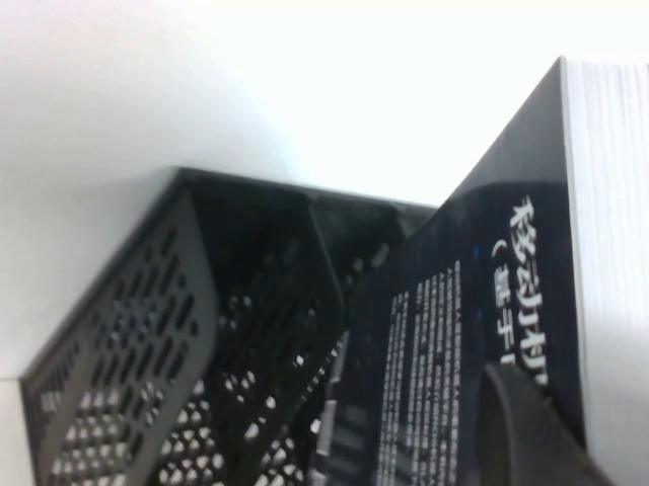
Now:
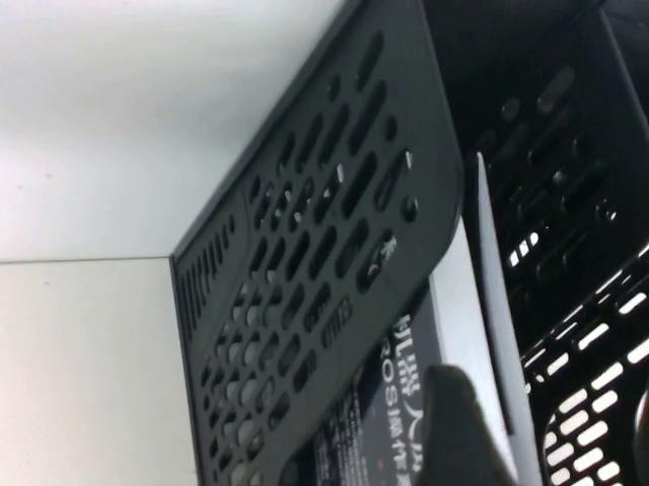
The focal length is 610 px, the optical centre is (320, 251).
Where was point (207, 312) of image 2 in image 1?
[54, 421]
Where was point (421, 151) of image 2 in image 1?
[200, 295]
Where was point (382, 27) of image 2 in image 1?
[175, 222]
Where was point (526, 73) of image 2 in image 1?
[274, 239]
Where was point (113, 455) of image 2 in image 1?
out of view
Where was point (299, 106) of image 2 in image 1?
[127, 263]
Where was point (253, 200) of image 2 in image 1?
[93, 328]
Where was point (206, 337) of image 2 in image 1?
[54, 443]
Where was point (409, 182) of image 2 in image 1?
[194, 313]
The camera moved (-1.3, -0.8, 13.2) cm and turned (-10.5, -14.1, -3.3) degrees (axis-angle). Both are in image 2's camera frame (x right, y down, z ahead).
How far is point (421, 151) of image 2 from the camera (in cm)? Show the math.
In image 1: (200, 295)
Lens distortion: small
With the camera's turn undone = (200, 295) rotated by (10.5, 14.1, 3.3) degrees = (353, 180)
Shift in x = 353 - 421 = -68 px
Pixels from centre = 353 - 320 = 33 px
Depth = (focal length * move right - pixels from centre * move ahead) / shift = (610 * (-1.3) - 33 * 13.2) / (-68) = (-793 - 435.6) / (-68) = -1228.6 / (-68) = 18.1 cm
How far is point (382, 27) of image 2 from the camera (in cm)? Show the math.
In image 1: (175, 222)
Lens distortion: small
With the camera's turn undone = (175, 222) rotated by (10.5, 14.1, 3.3) degrees = (331, 105)
Shift in y = 105 - 27 = 78 px
Pixels from centre = 105 - 251 = -146 px
Depth = (focal length * move down - pixels from centre * move ahead) / shift = (610 * (-0.8) - (-146) * 13.2) / 78 = (-488 - (-1927.2)) / 78 = 1439.2 / 78 = 18.5 cm
